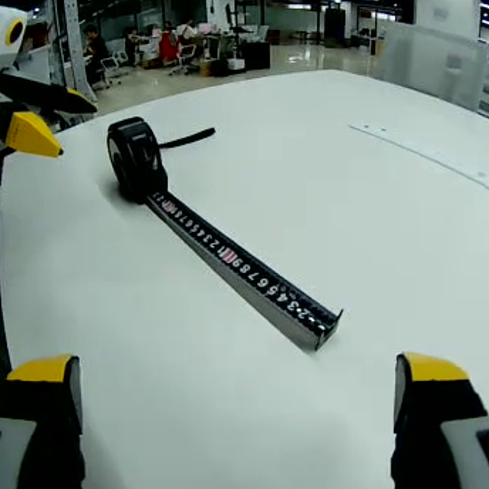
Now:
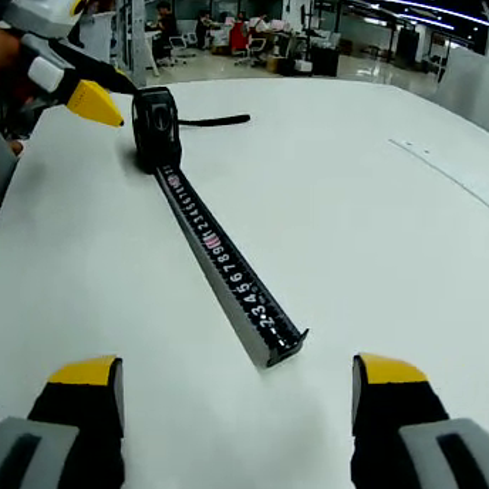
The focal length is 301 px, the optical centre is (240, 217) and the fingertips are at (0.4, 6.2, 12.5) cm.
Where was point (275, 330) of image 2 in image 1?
[313, 318]
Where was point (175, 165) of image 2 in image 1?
[164, 191]
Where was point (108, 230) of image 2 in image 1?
[122, 267]
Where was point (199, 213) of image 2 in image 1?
[206, 233]
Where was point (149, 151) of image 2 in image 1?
[137, 183]
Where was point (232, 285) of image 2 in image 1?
[262, 290]
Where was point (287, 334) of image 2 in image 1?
[325, 319]
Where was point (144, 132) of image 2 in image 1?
[128, 166]
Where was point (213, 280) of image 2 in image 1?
[243, 290]
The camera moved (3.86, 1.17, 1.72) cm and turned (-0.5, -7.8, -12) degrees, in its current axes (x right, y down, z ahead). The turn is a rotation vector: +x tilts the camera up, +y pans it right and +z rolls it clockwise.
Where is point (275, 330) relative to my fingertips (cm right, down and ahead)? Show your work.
In image 1: (313, 318)
Lens distortion: small
Corrected for the turn = (313, 318) rotated by (0.5, 7.8, 12) degrees = (334, 337)
Parallax in x = 334 − 275 = 59 px
Pixels from centre = 334 − 240 = 94 px
Depth = (focal length × move right − pixels from centre × move ahead) / parallax = (301 × 3.86 − 94 × 1.72) / 59 = (1161.86 − 161.68) / 59 = 1000.18 / 59 = 17.0 cm
Right of the camera ≈ 2.1 cm
Down from the camera ≈ 6.7 cm
Offset = (right, down, depth) − fingertips = (2.1, 6.7, 17.0) − (0.4, 6.2, 12.5) = (1.7, 0.5, 4.5) cm
Is that point where the fingertips would close? no
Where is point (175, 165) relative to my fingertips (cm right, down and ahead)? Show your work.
In image 1: (164, 191)
Lens distortion: small
Corrected for the turn = (164, 191) rotated by (0.5, 7.8, 12) degrees = (213, 178)
Parallax in x = 213 − 175 = 38 px
Pixels from centre = 213 − 240 = -27 px
Depth = (focal length × move right − pixels from centre × move ahead) / parallax = (301 × 3.86 − (-27) × 1.72) / 38 = (1161.86 − (-46.44)) / 38 = 1208.3 / 38 = 31.8 cm
Right of the camera ≈ -7.1 cm
Down from the camera ≈ -5.6 cm
Offset = (right, down, depth) − fingertips = (-7.1, -5.6, 31.8) − (0.4, 6.2, 12.5) = (-7.5, -11.8, 19.3) cm
Is that point where the fingertips would close? no
